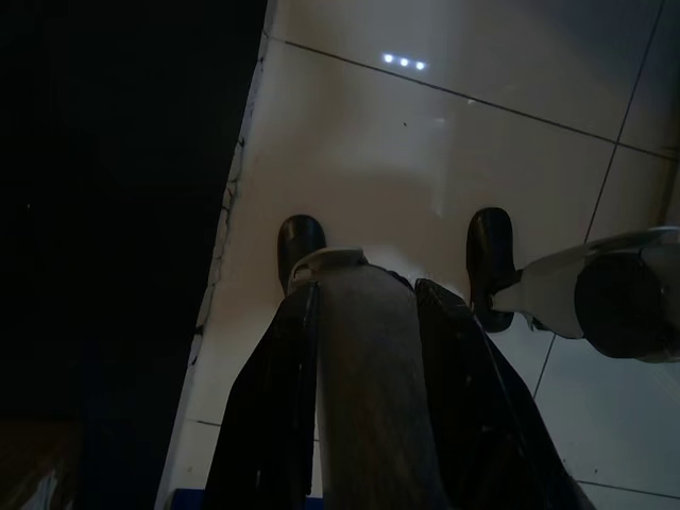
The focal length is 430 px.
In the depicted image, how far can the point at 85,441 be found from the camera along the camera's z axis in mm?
601

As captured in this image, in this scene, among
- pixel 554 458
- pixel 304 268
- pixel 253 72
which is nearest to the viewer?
pixel 554 458

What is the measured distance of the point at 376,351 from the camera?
123 millimetres

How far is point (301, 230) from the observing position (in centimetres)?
58.9

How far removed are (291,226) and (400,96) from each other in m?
0.245

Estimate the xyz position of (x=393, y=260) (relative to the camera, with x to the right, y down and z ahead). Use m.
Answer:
(0.075, 0.011, 0.648)

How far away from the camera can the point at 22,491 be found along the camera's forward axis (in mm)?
481

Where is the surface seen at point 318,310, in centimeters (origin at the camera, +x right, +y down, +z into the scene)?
(-0.6, 1.3, 9.9)

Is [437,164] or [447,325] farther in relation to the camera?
[437,164]

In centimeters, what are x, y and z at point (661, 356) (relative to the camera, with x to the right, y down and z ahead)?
(21.8, 7.1, 29.4)

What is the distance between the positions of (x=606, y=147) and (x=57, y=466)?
3.008ft

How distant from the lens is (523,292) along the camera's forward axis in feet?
1.614

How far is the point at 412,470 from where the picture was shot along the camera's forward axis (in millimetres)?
94

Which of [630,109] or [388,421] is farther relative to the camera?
[630,109]

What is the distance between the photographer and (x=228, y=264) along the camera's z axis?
60.6 cm

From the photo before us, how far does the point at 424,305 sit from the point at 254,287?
53.8 centimetres

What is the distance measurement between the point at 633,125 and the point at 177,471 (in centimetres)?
88.9

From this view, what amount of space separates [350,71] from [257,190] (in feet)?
0.699

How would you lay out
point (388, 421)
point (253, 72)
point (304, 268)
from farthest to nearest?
1. point (253, 72)
2. point (304, 268)
3. point (388, 421)

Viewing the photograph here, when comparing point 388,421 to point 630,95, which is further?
point 630,95

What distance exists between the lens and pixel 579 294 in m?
0.341

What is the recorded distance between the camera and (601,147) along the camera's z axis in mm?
682

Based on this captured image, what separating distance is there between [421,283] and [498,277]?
52.6 cm
